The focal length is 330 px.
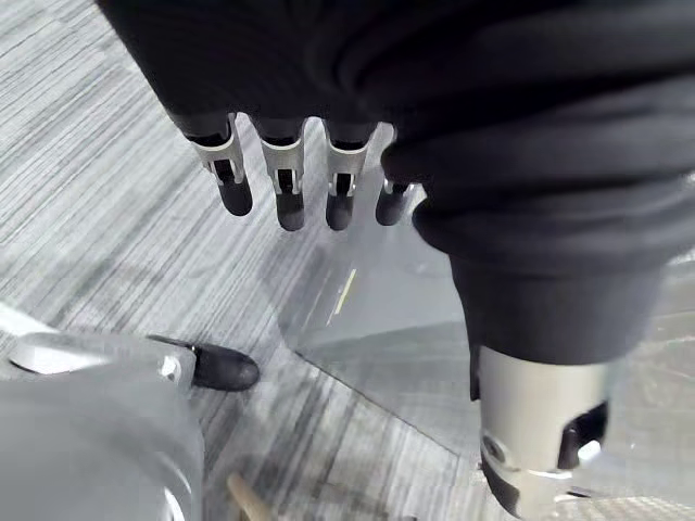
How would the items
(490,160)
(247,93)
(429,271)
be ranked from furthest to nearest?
(429,271) > (247,93) > (490,160)

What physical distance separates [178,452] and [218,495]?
1.181 ft

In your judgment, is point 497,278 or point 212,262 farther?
point 212,262

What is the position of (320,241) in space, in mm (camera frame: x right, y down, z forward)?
(-71, -58, 656)

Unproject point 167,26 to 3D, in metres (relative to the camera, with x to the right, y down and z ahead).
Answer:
(-0.034, -0.045, 0.060)

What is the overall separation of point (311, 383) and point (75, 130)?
0.586 meters

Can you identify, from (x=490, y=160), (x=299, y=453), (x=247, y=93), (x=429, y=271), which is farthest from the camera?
(x=299, y=453)

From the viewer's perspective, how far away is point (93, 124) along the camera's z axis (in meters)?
0.564

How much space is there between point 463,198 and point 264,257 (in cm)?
57.0

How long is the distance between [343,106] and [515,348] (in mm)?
67

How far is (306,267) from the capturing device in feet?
2.071

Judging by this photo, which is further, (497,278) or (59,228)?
(59,228)

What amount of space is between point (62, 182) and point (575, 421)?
0.703 m

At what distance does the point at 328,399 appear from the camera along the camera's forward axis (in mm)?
600

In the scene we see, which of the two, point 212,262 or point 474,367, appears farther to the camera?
point 212,262

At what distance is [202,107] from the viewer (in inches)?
3.28

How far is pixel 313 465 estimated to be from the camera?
562mm

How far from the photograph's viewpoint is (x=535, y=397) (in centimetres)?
7.8

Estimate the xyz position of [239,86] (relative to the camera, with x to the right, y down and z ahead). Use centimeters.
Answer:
(-2.6, -4.1, 7.4)

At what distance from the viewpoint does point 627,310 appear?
0.063 meters

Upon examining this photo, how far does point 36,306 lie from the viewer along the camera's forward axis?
1.504ft

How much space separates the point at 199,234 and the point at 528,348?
58.7 centimetres

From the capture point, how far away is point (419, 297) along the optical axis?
0.375 meters
